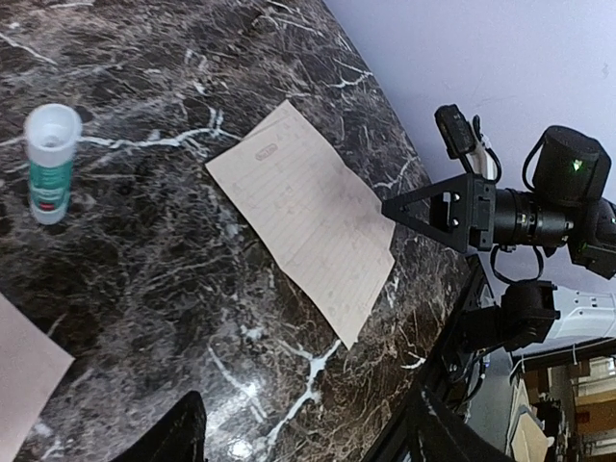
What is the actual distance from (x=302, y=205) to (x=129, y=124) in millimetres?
170

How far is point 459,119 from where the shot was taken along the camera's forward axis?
0.289 m

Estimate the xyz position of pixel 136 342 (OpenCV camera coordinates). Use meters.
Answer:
(-0.100, 0.067, 0.178)

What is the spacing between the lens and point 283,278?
27.1 cm

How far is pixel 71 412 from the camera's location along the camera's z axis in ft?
0.447

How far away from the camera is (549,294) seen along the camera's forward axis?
1.171 ft

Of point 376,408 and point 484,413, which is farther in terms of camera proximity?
point 484,413

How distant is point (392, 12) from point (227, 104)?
0.481 m

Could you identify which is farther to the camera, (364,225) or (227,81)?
(364,225)

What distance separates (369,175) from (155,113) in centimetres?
27.2

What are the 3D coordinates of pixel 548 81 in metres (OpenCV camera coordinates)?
(0.428, -0.260, 0.416)

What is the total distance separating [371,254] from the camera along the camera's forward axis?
1.177ft

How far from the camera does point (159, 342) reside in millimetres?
188

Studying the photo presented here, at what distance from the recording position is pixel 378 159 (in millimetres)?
447

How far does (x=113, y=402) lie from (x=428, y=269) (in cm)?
41.5

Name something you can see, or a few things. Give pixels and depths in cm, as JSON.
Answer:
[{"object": "letter", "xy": [308, 212], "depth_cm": 31.3}]

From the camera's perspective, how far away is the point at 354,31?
60.7cm
